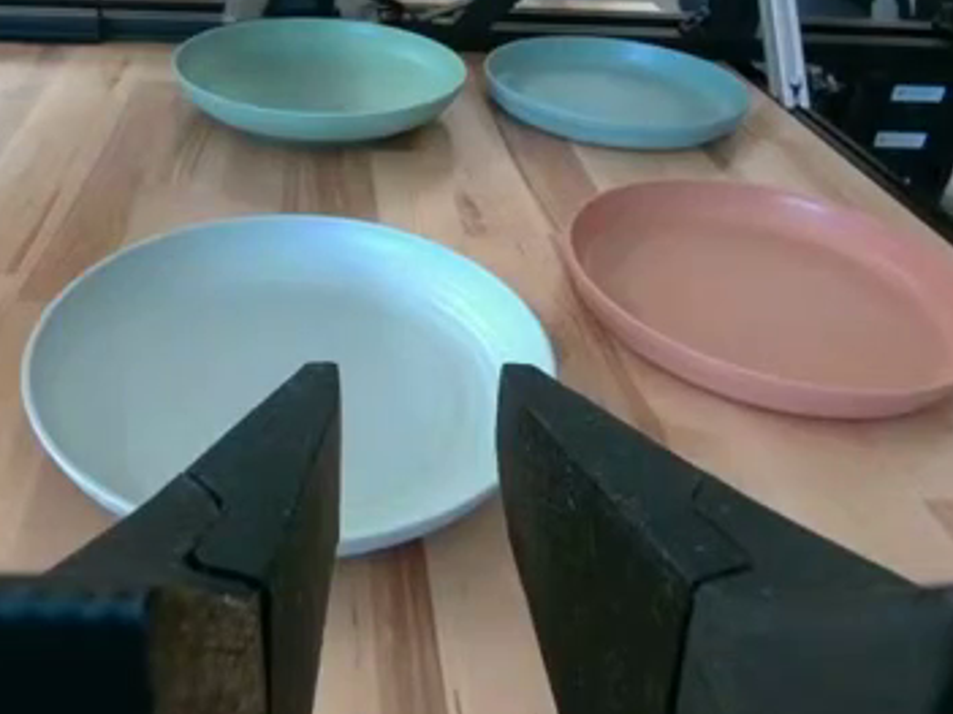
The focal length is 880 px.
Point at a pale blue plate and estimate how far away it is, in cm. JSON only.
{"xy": [612, 93], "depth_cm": 65.6}
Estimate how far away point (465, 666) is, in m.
0.25
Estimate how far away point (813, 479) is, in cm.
32.2
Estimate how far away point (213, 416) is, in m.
0.34
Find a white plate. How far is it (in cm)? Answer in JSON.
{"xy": [185, 327], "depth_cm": 38.4}
